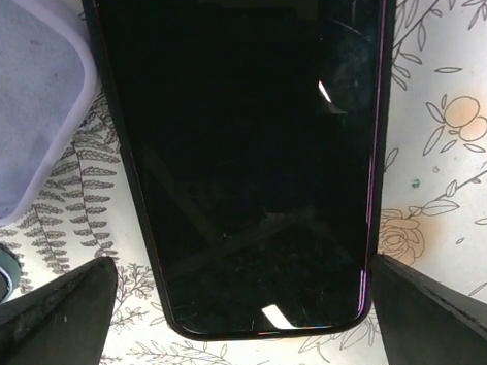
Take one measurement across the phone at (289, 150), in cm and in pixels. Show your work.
Actual size: about 7.7 cm
Opposite edges: (122, 150), (383, 150)
Apparent size = 383 - 122 = 261 px
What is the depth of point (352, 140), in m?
0.129
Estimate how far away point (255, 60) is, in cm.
11.7
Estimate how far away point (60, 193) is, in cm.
15.0
